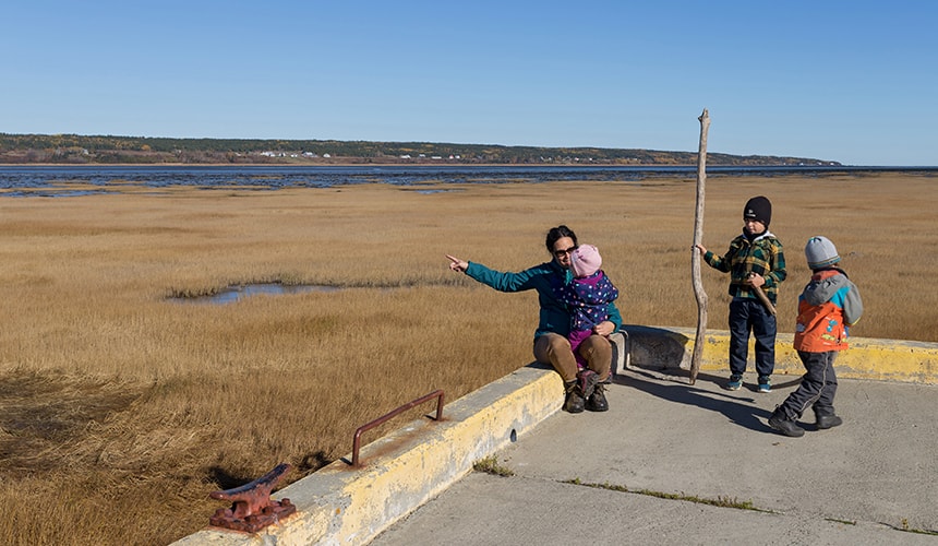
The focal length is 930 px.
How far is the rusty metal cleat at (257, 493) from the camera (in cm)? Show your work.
Opposite edges: (211, 498), (290, 465)
Real span ≈ 34.3 cm
Span in pixels = √((290 − 211)² + (498 − 465)²) = 86 px
Distance from the camera = focal length × real span ÷ span in pixels = 930 × 34.3 ÷ 86 = 370.9 cm
